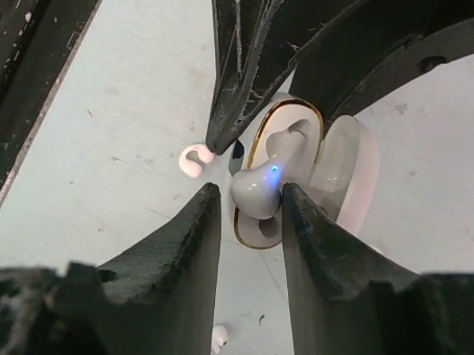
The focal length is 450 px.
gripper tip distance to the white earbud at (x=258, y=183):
1.5 centimetres.
